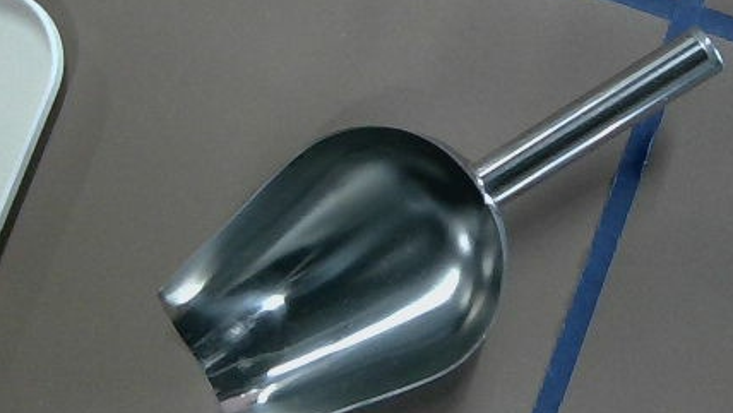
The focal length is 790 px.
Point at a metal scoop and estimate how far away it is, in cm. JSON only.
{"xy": [346, 288], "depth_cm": 31.4}
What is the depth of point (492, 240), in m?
0.292
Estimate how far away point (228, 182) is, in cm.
34.0
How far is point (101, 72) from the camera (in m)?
0.347
